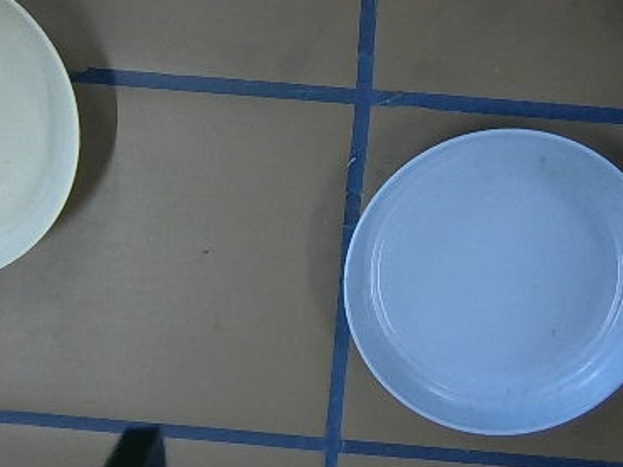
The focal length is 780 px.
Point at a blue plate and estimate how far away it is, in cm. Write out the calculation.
Pixel: (506, 281)
Endpoints: (506, 130), (506, 435)
Size in pixels = 435 - 130 = 305 px
True size ≈ 20.1 cm
Depth = focal length · true size / size in pixels = 780 · 20.1 / 305 = 51.4 cm
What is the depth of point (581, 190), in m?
0.49
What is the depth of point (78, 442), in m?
0.54
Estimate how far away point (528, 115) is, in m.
0.49
